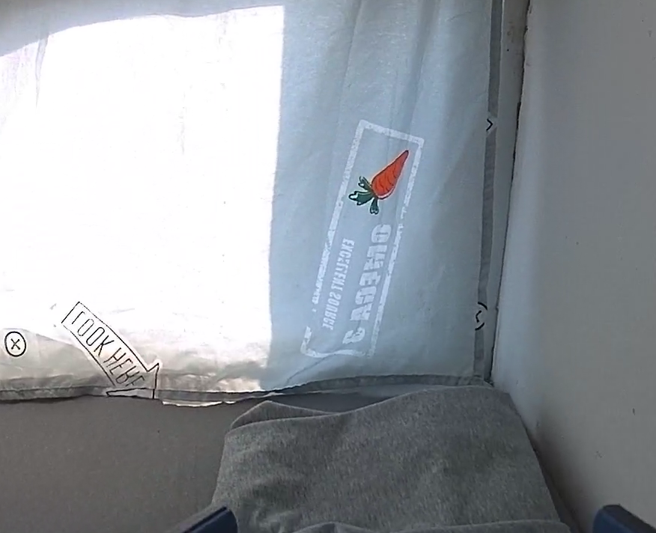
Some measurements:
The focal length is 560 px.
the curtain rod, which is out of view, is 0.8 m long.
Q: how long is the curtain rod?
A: 0.8 m
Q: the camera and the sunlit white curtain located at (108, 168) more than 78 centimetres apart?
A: no
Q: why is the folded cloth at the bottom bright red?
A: it isn't red, it's grey
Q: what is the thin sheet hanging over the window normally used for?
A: blocking or softening light
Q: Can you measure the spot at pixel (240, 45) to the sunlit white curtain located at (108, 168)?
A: 15 centimetres
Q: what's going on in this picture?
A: a pale printed sheet hangs over a bright window, with a folded grey cloth below it and the tips of a gripper at the bottom edge.
